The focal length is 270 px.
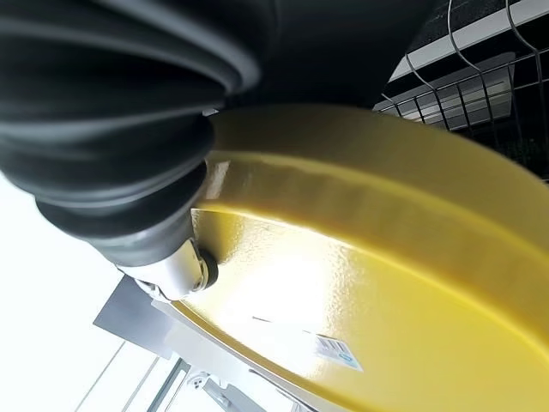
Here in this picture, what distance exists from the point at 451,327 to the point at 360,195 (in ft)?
0.275

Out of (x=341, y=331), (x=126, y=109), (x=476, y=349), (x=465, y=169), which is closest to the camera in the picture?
(x=126, y=109)

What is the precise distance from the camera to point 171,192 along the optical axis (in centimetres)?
6.2

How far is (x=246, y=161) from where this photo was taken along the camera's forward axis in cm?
8.0

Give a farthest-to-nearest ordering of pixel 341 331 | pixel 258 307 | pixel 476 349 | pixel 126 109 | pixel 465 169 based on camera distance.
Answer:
pixel 258 307, pixel 341 331, pixel 476 349, pixel 465 169, pixel 126 109

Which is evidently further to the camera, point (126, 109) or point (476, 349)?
point (476, 349)

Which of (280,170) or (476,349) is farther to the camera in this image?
(476,349)

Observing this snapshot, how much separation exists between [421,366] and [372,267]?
0.266 feet

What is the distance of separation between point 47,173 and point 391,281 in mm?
116

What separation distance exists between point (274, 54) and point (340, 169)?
1.35 inches

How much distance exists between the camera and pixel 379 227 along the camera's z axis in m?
0.065

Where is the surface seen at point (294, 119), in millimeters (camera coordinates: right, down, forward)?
(10, -31, 81)

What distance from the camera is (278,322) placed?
19.2 cm

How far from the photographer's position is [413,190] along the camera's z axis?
0.223 ft

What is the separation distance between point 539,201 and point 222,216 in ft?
0.356

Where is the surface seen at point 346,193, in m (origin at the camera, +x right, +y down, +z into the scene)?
(0.022, -0.007, 0.070)

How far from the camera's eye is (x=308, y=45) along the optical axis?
6.7cm

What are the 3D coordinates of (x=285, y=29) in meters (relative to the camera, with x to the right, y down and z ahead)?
(0.006, -0.046, 0.065)

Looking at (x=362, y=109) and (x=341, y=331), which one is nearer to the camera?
(x=362, y=109)

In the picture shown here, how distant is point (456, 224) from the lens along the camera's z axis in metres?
0.063

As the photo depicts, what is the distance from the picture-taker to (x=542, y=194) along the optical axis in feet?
0.230

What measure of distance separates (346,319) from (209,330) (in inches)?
6.12

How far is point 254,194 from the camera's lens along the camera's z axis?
0.255 ft
